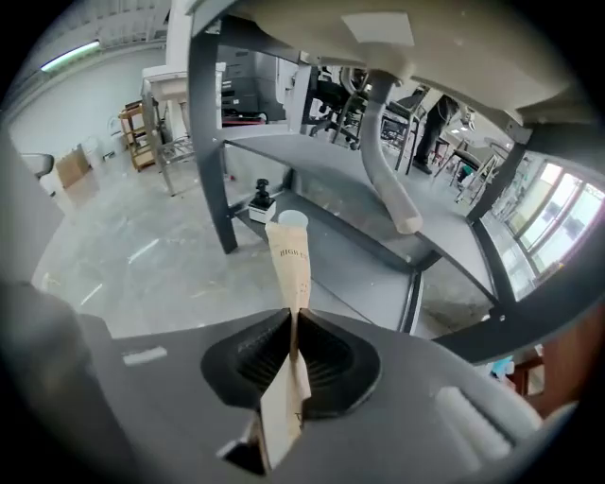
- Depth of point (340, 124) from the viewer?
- ~0.705 meters
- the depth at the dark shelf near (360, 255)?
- ~0.458 meters
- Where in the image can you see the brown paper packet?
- (288, 260)
